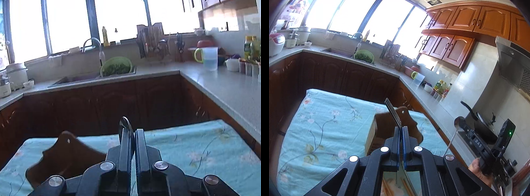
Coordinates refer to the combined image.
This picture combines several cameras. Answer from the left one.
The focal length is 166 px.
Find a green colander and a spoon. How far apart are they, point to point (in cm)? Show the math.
Green colander: pixel (118, 67), depth ≈ 155.1 cm
Spoon: pixel (126, 125), depth ≈ 12.7 cm
Difference in the image plane ≈ 26.6 cm
Depth difference = 155.1 − 12.7 = 142.4 cm
Straight-line distance = √(difference in the image plane² + depth difference²) = √(26.6² + 142.4²) = 144.9 cm
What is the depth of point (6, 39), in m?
1.849
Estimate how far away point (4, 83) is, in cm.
129.8
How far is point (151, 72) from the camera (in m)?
1.296
